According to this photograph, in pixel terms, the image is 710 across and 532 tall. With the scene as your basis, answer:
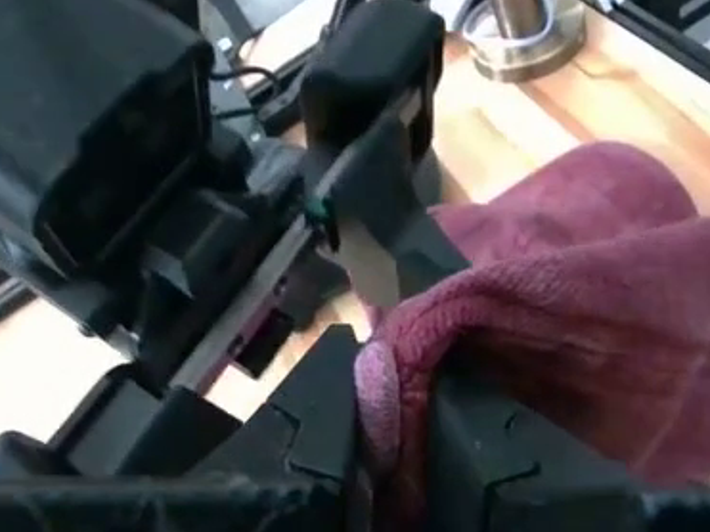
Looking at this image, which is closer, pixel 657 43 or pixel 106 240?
pixel 106 240

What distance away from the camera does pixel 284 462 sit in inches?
2.43

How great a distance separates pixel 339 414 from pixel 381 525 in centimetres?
2.2

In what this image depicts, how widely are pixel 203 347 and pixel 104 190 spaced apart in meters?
0.050

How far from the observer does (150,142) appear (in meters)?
0.133

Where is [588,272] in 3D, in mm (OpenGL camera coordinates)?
(35, -1, -95)

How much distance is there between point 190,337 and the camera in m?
0.157

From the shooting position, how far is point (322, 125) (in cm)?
18.1

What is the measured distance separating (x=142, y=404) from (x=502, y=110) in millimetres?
457

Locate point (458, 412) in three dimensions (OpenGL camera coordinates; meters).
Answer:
(0.012, -0.017, -0.073)

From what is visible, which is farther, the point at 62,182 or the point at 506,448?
the point at 62,182

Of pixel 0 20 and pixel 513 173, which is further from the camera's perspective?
pixel 513 173

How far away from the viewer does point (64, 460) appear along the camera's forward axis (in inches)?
5.12

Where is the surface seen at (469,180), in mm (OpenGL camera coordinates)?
(91, 68, -502)

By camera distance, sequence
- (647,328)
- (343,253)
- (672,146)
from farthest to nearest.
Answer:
(672,146), (343,253), (647,328)

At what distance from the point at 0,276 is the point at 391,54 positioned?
0.654m

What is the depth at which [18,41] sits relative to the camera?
0.116 metres

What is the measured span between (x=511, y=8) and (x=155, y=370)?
0.469 m

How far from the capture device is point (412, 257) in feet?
0.521

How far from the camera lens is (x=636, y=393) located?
0.110m

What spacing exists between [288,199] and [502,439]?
115mm

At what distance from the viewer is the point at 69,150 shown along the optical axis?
113 mm

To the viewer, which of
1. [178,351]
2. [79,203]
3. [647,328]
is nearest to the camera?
[647,328]
